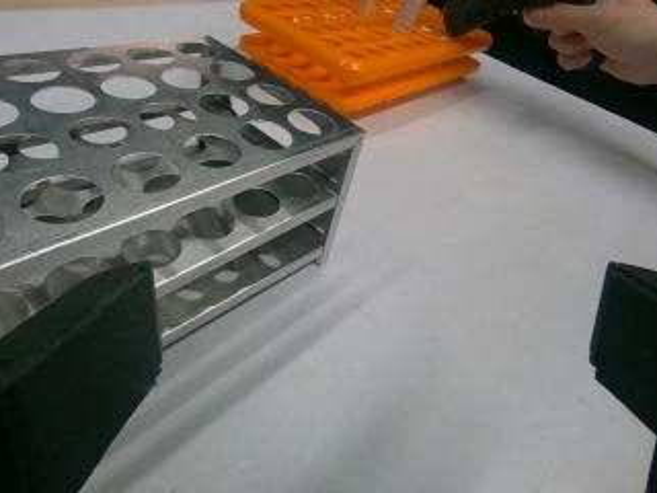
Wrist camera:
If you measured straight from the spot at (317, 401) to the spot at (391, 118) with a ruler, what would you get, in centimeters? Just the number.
26.2

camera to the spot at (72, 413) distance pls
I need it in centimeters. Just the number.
6.3

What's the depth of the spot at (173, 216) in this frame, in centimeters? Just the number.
12.5

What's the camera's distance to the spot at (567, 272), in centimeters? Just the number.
26.9

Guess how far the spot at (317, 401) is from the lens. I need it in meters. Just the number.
0.170

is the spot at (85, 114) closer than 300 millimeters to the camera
yep

